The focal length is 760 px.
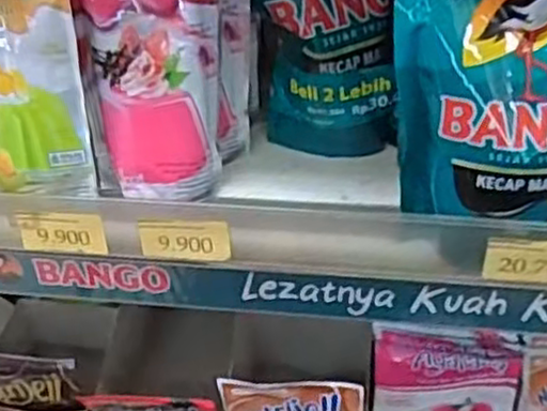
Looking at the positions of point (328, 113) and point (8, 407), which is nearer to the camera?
point (328, 113)

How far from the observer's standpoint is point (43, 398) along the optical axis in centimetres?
57.1

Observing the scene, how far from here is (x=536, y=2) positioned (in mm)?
346

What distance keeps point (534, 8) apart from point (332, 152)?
178mm

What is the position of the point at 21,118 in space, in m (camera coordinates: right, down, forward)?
(-0.147, -0.051, 0.439)

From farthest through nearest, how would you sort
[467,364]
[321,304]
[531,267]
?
[467,364] > [321,304] > [531,267]

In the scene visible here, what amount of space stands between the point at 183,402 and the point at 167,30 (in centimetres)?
26.2

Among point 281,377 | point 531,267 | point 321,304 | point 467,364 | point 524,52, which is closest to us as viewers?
point 524,52

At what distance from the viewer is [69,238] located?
1.426ft

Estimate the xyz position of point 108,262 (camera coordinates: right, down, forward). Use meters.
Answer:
(-0.098, 0.034, 0.447)

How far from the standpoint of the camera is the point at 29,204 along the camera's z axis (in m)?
0.432

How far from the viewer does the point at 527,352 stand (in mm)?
556

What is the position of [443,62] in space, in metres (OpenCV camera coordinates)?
(0.079, -0.066, 0.359)

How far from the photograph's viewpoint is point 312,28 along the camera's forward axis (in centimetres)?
44.1

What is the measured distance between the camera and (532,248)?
39.5 cm

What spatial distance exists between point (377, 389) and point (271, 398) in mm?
84

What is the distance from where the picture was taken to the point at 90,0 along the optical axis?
0.420 m

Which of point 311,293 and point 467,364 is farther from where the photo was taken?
point 467,364

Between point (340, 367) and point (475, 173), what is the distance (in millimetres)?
322

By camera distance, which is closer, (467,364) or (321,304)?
(321,304)

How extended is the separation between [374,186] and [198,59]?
134mm

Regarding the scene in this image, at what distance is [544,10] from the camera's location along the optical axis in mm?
346

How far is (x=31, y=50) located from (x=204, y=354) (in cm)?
32.1
